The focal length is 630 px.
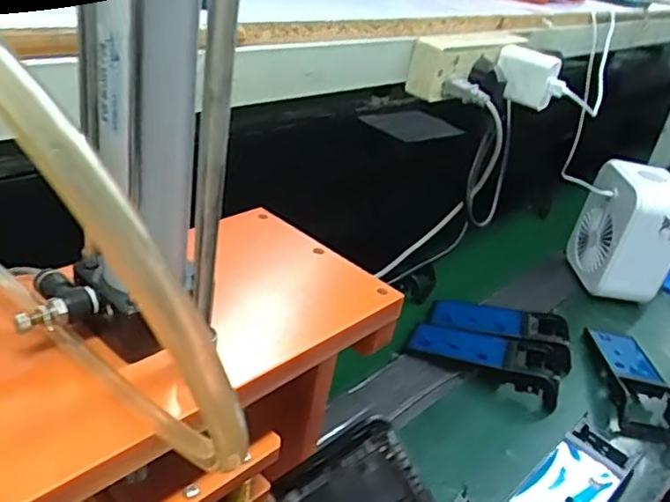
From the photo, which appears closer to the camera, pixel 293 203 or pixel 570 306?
pixel 570 306

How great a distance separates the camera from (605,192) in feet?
4.210

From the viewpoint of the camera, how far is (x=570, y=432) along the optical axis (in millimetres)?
772

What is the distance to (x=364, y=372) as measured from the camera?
0.848 meters

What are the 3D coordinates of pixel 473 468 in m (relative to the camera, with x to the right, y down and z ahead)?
(0.163, 0.254, 0.739)

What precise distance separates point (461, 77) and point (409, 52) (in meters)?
0.061

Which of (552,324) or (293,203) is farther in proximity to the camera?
(293,203)

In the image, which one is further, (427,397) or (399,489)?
(427,397)

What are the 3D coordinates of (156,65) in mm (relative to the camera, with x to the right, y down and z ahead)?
(-62, -65, 220)

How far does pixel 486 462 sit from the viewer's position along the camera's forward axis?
0.748 metres

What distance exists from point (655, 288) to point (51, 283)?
1258mm

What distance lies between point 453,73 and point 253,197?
138.9cm

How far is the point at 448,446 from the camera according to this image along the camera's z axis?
0.763 m

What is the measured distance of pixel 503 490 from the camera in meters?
0.698

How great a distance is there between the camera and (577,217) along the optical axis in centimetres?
140.2

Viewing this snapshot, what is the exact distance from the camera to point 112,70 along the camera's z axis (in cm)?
22.4

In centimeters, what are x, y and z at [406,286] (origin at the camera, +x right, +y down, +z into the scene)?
(12.1, 6.0, 106.2)

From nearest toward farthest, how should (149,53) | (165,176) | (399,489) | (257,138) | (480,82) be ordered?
(149,53) → (165,176) → (399,489) → (480,82) → (257,138)

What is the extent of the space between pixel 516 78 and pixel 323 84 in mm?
276

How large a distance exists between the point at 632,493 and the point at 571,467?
10.6cm

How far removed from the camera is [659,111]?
2.088m

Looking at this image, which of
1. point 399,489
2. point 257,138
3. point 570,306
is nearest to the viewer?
point 399,489

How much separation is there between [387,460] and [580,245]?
1.140 metres
